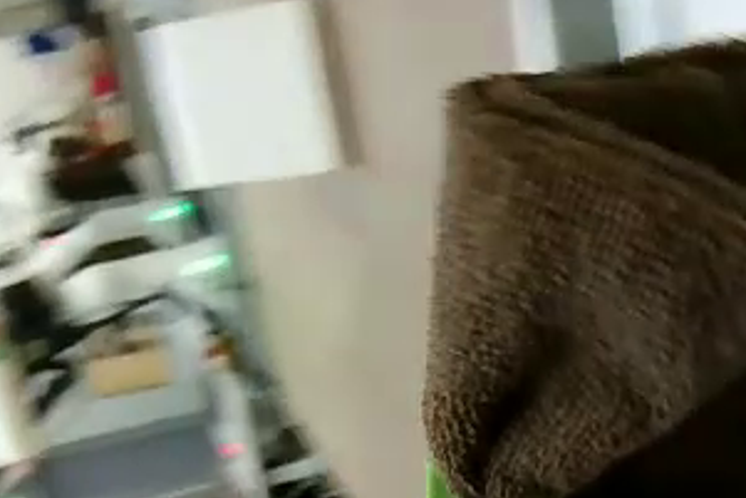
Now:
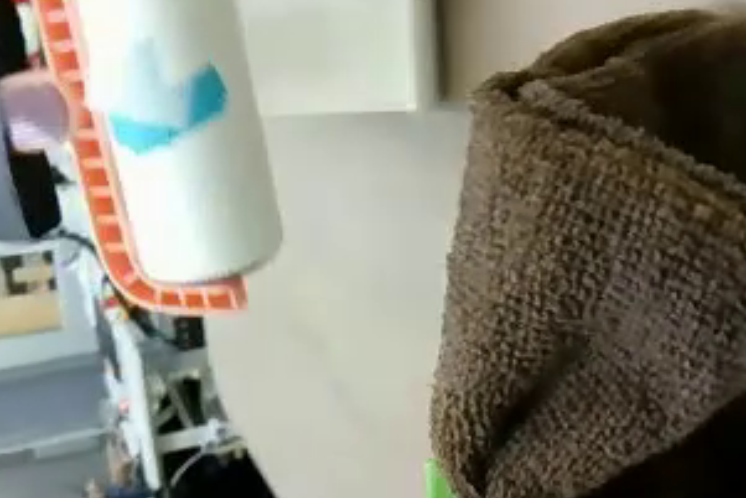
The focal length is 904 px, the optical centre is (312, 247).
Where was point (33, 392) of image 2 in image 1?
[149, 449]
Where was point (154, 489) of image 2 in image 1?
out of view
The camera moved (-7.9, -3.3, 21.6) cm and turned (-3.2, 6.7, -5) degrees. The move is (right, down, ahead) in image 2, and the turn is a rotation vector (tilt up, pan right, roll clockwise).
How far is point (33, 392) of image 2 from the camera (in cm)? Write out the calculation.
In image 1: (149, 449)
Lens distortion: too large to triangulate
Estimated depth ~ 543.4 cm
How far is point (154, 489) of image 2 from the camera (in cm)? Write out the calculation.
In image 1: out of view, so can't triangulate
Estimated depth ~ 216.0 cm
